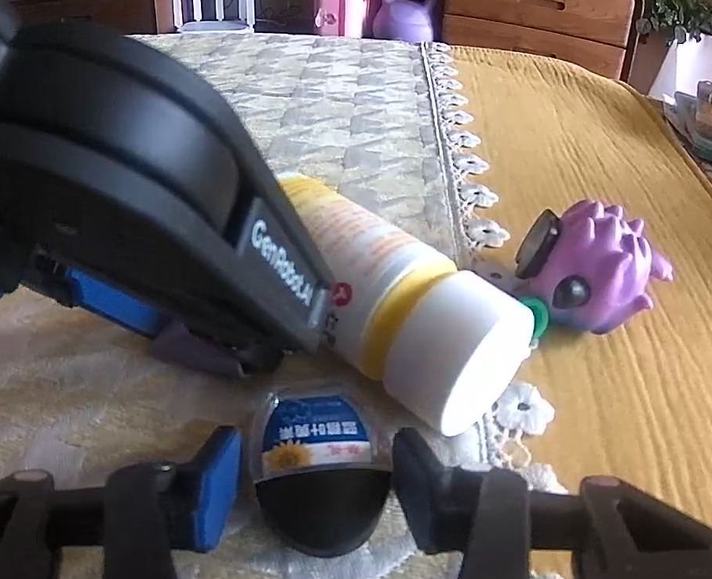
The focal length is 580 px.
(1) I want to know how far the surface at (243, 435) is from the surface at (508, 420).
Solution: 8.4 centimeters
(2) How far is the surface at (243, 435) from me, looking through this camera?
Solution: 17.2 centimeters
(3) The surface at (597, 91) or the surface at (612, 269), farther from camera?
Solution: The surface at (597, 91)
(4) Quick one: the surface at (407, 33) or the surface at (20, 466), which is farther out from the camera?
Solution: The surface at (407, 33)
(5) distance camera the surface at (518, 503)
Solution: 8.2 centimeters
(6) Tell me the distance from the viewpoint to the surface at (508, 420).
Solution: 18.3 centimeters
